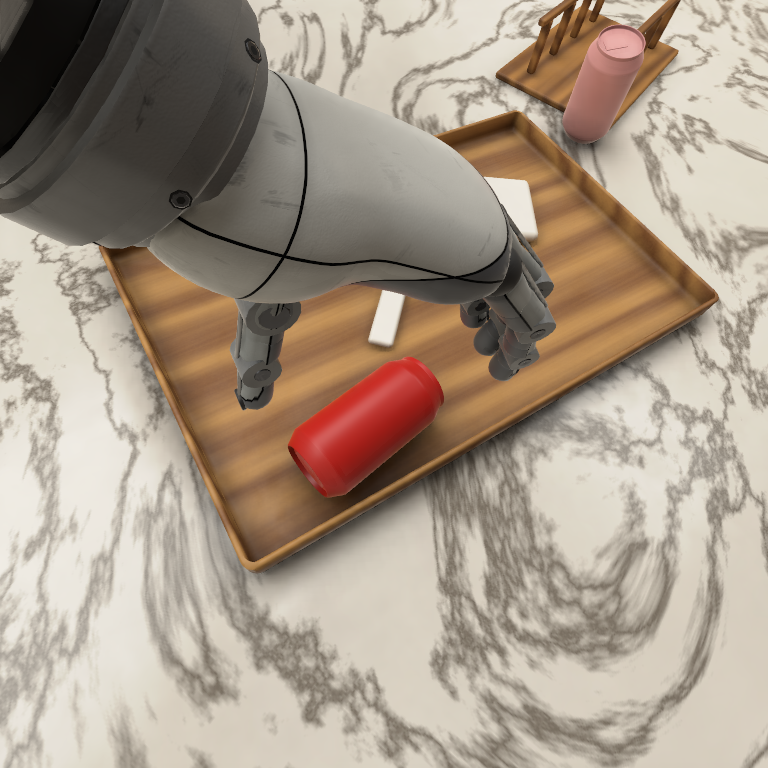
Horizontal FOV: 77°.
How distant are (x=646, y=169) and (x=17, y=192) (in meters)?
0.718

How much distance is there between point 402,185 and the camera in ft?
0.400

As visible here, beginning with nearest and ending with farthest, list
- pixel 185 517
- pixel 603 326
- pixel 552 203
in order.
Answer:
pixel 185 517, pixel 603 326, pixel 552 203

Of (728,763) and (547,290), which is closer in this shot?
(547,290)

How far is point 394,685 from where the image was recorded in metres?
0.327

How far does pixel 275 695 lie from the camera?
0.318 metres

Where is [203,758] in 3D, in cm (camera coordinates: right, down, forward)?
(-11.3, 23.4, 29.9)

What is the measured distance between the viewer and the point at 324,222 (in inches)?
4.14

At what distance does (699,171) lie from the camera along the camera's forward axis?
0.631m

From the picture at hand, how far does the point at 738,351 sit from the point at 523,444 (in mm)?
268

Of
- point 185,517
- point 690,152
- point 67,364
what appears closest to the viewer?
point 185,517

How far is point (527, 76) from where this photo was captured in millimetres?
680

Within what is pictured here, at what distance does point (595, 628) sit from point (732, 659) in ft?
0.341

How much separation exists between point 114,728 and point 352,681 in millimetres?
151

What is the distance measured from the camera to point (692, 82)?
734mm

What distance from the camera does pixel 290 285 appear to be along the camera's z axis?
11.0 cm

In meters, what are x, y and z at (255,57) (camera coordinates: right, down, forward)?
(-0.023, -0.060, 0.087)

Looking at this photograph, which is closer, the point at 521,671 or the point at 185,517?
the point at 521,671

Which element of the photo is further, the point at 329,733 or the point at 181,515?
the point at 181,515

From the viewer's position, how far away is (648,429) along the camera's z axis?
0.440 meters

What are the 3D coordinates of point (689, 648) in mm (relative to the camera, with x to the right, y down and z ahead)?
(228, 197, 356)

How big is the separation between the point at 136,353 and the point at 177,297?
6.6 centimetres

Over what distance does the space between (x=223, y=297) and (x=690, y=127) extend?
0.687 metres
